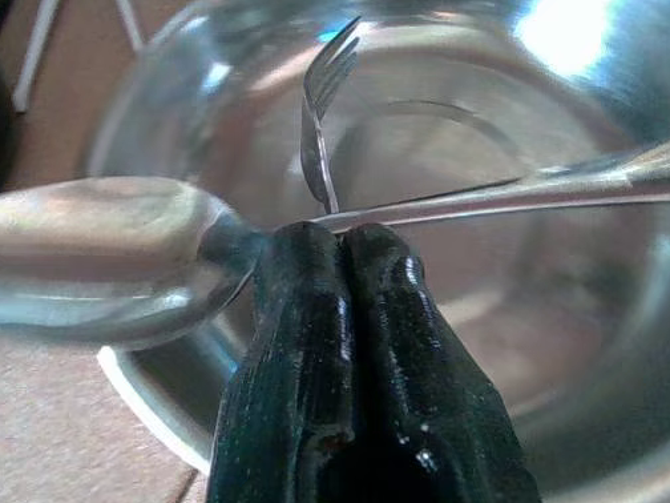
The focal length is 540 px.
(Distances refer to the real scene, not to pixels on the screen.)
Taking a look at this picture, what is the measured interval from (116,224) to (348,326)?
0.088 m

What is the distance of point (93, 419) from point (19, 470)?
2.2 cm

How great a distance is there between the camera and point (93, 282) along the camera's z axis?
0.418 ft

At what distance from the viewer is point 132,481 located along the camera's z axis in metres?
0.130

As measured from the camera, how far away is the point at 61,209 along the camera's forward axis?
0.139 meters

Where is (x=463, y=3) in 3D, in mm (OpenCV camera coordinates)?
(45, -88, 188)

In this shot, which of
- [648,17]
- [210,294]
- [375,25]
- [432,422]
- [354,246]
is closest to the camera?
[432,422]

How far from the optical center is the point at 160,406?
0.415 feet

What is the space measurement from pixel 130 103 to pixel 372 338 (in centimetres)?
13.0

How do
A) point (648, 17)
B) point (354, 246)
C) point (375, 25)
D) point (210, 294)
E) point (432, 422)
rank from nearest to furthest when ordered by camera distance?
point (432, 422) → point (354, 246) → point (210, 294) → point (648, 17) → point (375, 25)

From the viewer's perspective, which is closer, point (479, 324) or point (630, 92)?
point (479, 324)

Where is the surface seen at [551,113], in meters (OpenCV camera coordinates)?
(0.071, -0.046, 0.179)

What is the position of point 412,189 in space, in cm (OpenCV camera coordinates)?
(2.4, -1.9, 16.6)

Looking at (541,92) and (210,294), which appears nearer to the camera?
(210,294)

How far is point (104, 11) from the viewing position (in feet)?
0.769

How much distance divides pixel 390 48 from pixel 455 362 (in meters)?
0.155

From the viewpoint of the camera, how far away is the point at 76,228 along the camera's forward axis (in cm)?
13.4

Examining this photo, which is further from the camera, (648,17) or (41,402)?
(648,17)

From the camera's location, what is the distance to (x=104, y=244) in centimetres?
13.1

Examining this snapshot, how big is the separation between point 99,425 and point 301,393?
10.0cm

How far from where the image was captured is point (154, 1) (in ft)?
0.770

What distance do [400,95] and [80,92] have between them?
12.6cm

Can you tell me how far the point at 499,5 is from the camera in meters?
0.185
